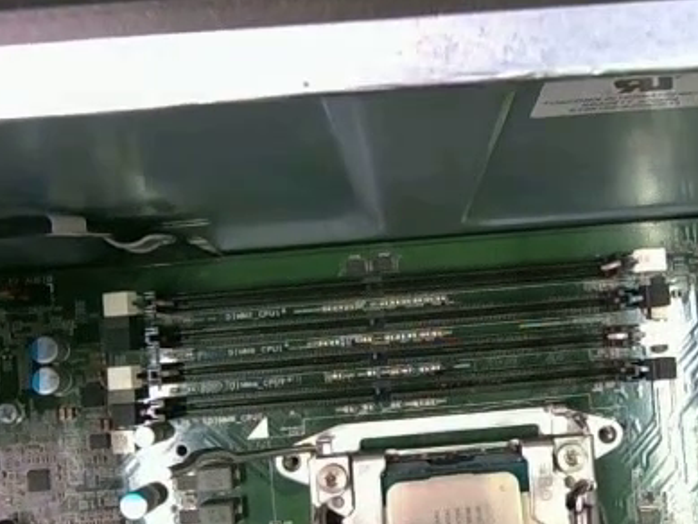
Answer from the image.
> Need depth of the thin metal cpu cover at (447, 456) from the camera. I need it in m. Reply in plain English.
Its depth is about 0.201 m.
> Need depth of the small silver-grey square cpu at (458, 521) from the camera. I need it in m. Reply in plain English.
Its depth is about 0.195 m.
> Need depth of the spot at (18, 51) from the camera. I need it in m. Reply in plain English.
Its depth is about 0.069 m.
